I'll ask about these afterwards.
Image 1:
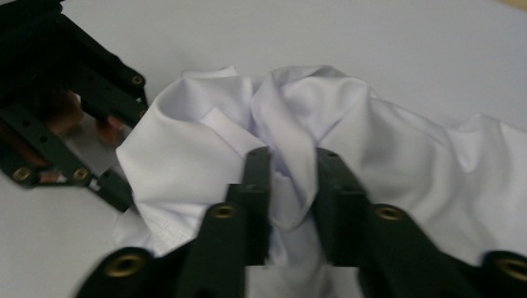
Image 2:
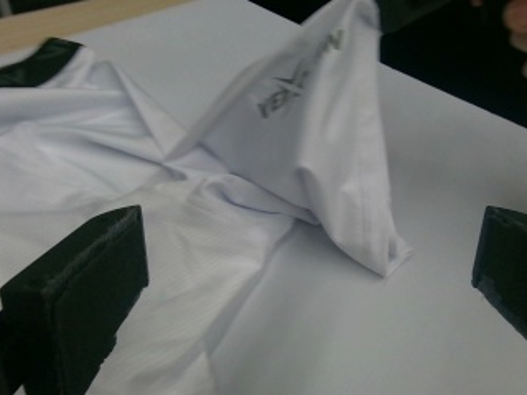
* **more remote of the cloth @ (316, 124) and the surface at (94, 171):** the surface at (94, 171)
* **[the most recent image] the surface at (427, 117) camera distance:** 37.3 cm
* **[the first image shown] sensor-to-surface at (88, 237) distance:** 17.0 cm
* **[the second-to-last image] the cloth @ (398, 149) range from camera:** 12.4 cm
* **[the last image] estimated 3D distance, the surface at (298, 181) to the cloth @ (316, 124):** 3.2 cm
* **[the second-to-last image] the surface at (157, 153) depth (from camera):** 12.3 cm
